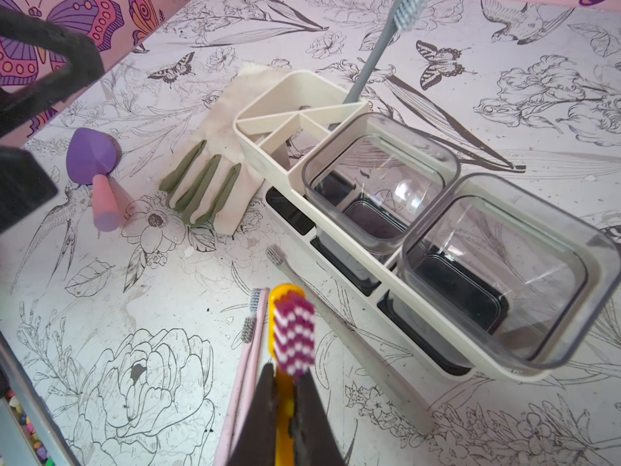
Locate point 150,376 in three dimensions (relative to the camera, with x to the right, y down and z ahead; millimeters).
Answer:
(-146, 121, 234)

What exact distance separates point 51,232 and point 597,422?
0.546 meters

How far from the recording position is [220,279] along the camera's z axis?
0.266 metres

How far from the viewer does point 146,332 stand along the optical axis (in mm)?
250

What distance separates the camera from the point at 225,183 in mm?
303

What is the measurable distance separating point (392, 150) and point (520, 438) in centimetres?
20.2

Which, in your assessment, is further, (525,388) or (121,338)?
(121,338)

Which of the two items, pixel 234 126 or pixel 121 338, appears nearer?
pixel 234 126

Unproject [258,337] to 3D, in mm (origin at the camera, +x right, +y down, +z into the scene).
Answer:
(-47, 86, 238)

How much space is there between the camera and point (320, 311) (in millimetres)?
241

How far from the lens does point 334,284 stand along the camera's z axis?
25.5 centimetres

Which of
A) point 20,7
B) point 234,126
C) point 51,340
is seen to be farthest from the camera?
point 20,7

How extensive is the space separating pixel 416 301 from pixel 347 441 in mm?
125

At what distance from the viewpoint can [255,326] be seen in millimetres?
243

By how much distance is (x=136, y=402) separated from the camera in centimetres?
22.5

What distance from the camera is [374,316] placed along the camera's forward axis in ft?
0.789

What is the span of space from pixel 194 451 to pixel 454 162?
0.269 metres

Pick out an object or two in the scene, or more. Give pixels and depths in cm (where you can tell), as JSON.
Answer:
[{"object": "grey toothbrush", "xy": [371, 62], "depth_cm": 17.1}, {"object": "white toothbrush holder", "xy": [260, 116]}, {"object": "yellow toothbrush", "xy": [292, 327], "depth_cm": 7.9}]
